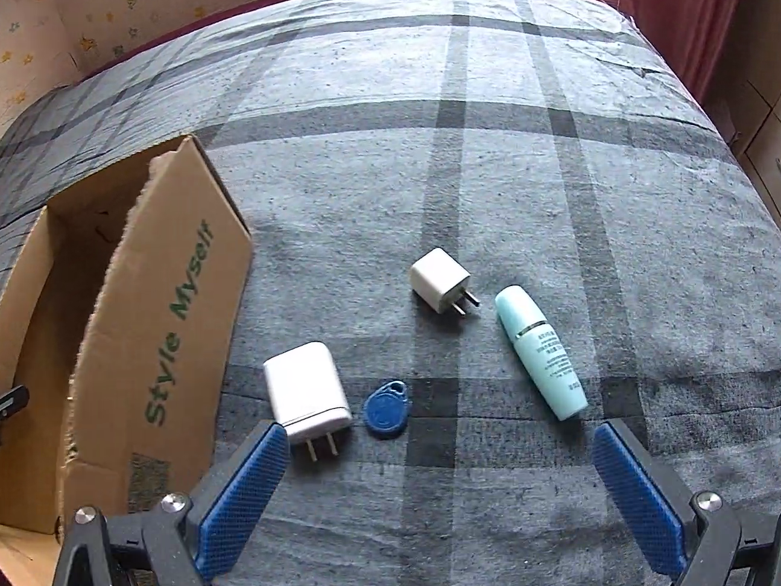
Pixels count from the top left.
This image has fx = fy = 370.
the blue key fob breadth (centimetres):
3
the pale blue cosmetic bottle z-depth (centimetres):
21
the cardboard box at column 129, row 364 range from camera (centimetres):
13
